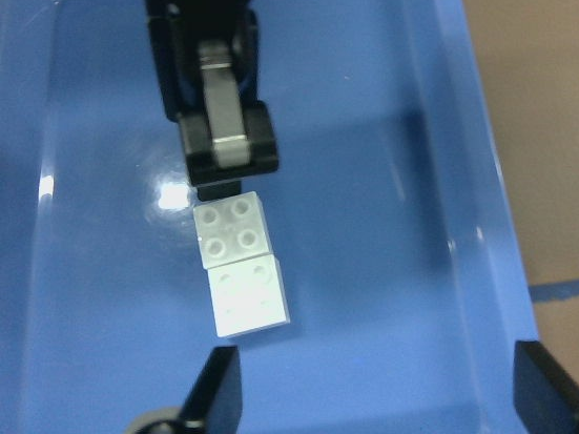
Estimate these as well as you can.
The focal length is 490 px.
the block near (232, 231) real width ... 3 centimetres
